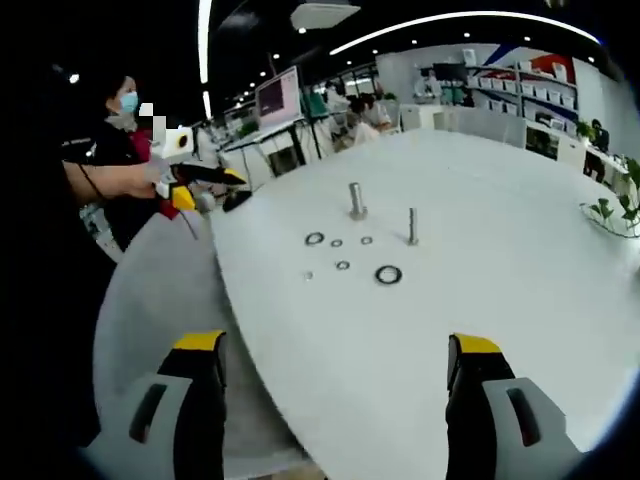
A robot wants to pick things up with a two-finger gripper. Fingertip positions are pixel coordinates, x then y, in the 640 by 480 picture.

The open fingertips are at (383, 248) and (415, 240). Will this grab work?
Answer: No

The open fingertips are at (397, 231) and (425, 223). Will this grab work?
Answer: Yes

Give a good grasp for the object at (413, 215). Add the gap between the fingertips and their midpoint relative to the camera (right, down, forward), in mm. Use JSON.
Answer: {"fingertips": [[402, 230], [423, 230]], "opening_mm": 32, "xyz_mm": [130, -21, 302]}

